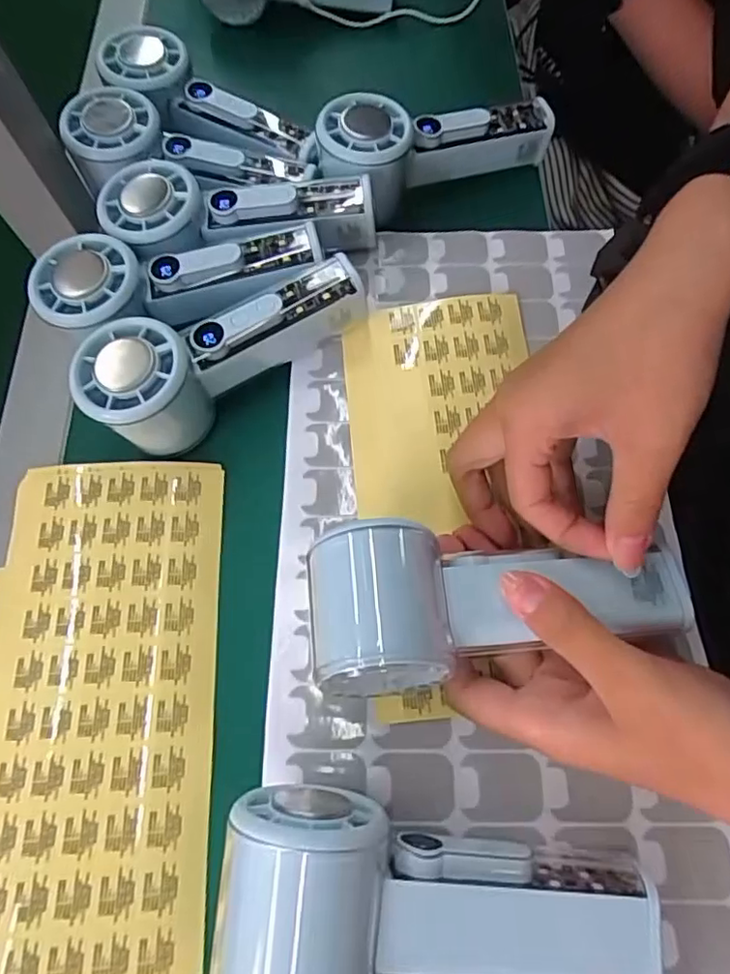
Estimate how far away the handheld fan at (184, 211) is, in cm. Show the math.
Endpoints: (97, 213), (374, 206)
Physical size ≈ 16.1 cm
Size in pixels = √((374 - 97)² + (213 - 206)²) = 277 px
Focal length ≈ 590 px
Distance from the camera = focal length · physical size / size in pixels = 590 · 16.1 / 277 = 34.3 cm
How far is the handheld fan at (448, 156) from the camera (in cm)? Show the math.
Endpoints: (313, 134), (549, 143)
Physical size ≈ 15.2 cm
Size in pixels = √((549 - 313)² + (143 - 134)²) = 236 px
Distance from the camera = focal length · physical size / size in pixels = 590 · 15.2 / 236 = 38.0 cm
